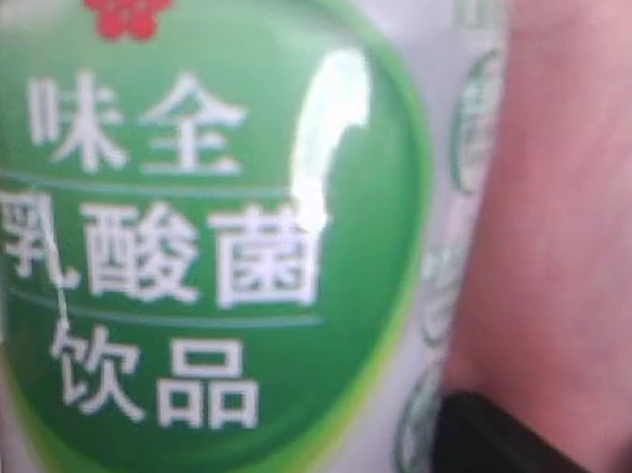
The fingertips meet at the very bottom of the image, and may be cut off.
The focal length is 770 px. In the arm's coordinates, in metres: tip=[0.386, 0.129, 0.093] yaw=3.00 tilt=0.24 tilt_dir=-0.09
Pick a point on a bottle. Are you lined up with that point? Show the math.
Bottle: at (227, 92)
Going straight down, the gripper lands at: (215, 452)
Error right in the picture ≈ 0.005 m
Error up in the picture ≈ 0.061 m
Picture right, in the arm's axes = (cos(yaw), sin(yaw)) = (cos(3.00), sin(3.00)) = (-0.990, 0.141)
Picture up, in the arm's axes = (-sin(yaw), cos(yaw)) = (-0.141, -0.990)
Move = error right × picture right + error up × picture up = 0.005 × (-0.990, 0.141) + 0.061 × (-0.141, -0.990) = (-0.014, -0.060) m
Goal = tip + move = (0.386, 0.129) + (-0.014, -0.060) = (0.372, 0.069) m
Length of the move = √((-0.014)² + (-0.060)²) = 0.062 m
Lined up (within 0.02 m)? 0.062 ≥ 0.02, so no
